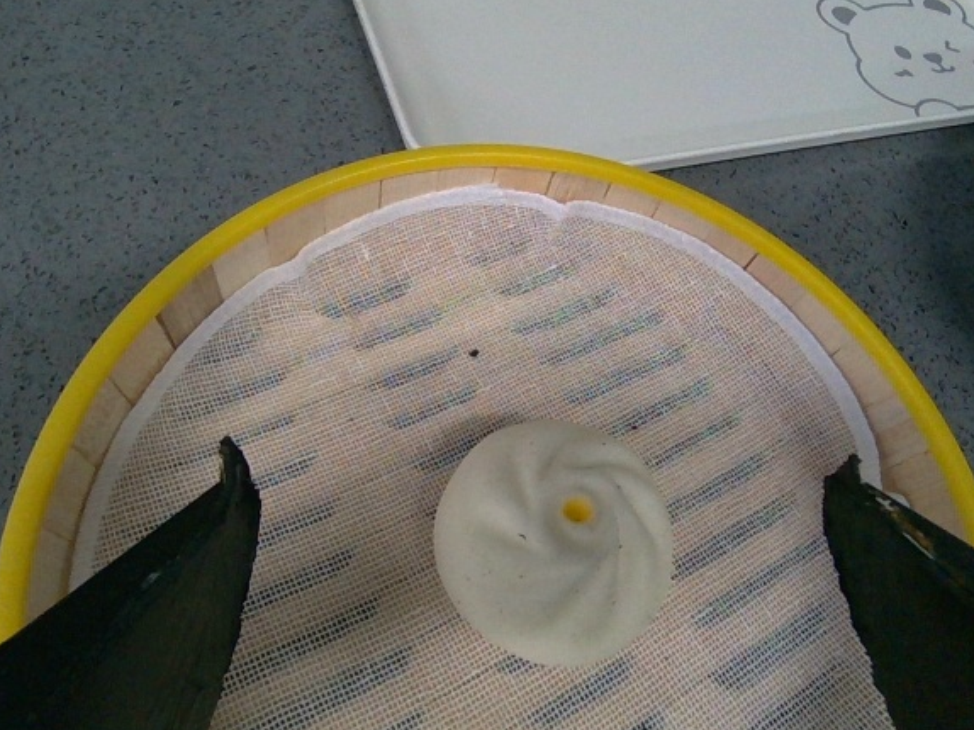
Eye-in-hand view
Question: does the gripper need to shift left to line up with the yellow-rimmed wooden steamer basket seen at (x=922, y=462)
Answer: no

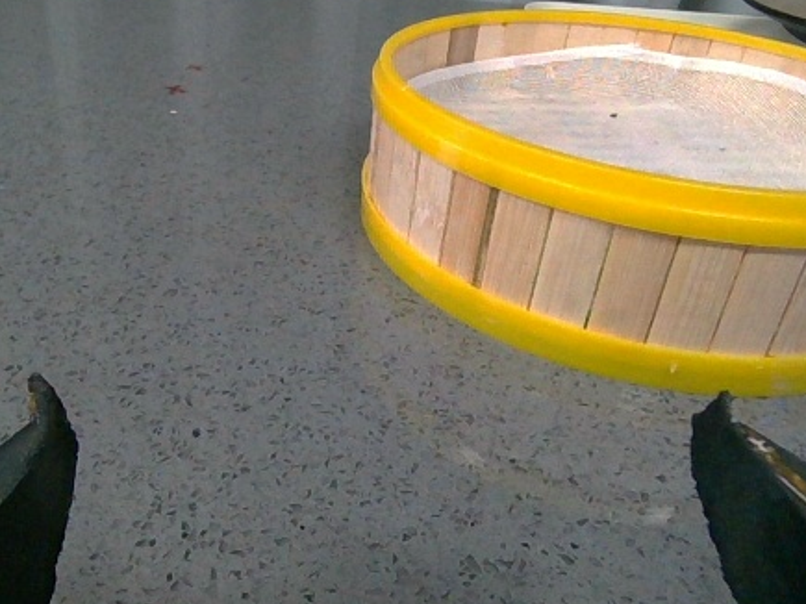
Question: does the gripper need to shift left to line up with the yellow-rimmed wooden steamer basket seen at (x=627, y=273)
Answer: no

